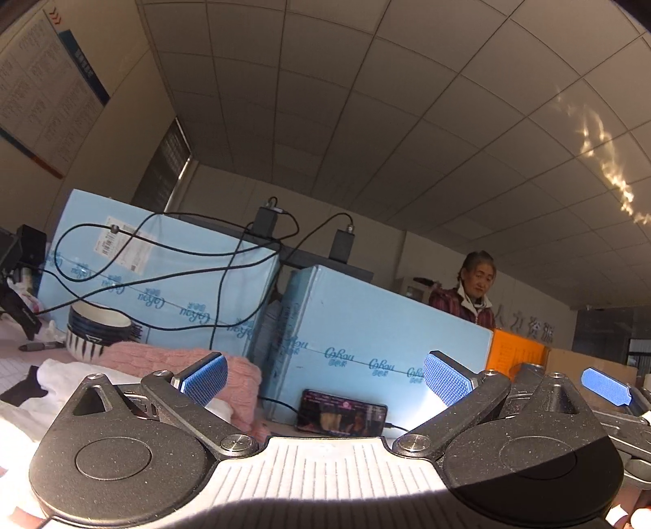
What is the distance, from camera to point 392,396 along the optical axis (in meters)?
0.519

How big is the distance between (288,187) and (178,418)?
4.284 metres

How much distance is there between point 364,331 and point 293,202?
3882 mm

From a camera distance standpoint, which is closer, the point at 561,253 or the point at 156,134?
the point at 156,134

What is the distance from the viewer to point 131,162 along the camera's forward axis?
2.314 m

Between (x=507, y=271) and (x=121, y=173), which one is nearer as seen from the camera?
(x=121, y=173)

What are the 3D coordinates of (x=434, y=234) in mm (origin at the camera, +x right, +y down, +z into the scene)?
(1540, -641, 4137)

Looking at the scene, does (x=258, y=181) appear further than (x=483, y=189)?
Yes

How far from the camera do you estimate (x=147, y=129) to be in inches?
92.61

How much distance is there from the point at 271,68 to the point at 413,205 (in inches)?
90.98

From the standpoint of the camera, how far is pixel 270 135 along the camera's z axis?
2911 millimetres

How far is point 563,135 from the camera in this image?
150.4 cm

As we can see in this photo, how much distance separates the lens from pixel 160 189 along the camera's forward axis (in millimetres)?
3247

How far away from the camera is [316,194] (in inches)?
160.39

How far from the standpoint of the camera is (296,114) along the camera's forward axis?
2.465 m

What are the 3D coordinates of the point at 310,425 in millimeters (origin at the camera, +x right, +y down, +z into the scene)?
(-26, 234, 448)

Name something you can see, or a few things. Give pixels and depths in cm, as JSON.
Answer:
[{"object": "phone", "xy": [342, 415], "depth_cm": 46.6}, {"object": "pink knitted garment", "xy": [162, 360], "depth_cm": 32.0}]

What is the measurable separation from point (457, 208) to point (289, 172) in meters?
2.097
